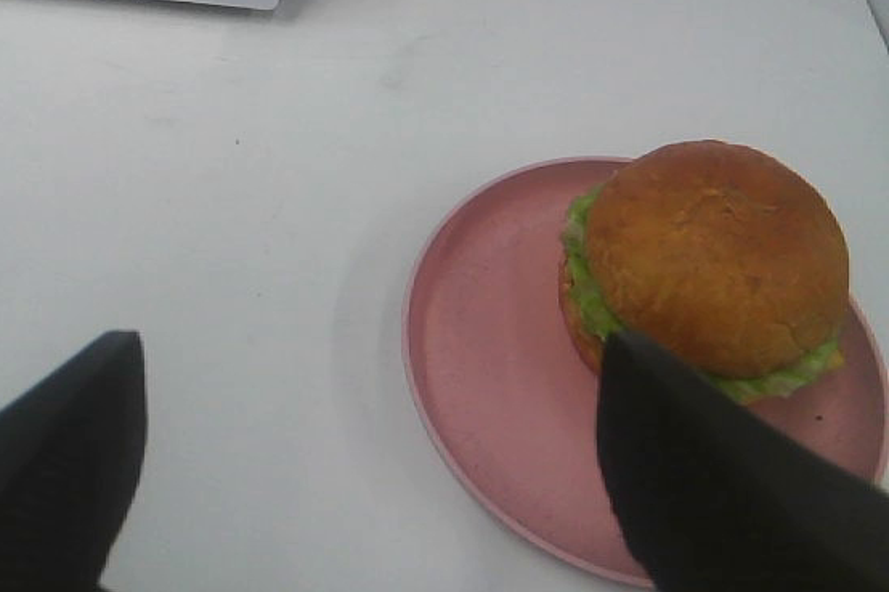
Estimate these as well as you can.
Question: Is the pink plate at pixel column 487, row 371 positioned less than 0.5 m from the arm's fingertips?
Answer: yes

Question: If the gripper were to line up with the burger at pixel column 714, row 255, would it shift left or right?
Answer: right

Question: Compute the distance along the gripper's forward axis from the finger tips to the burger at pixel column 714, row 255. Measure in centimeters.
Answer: 16.9

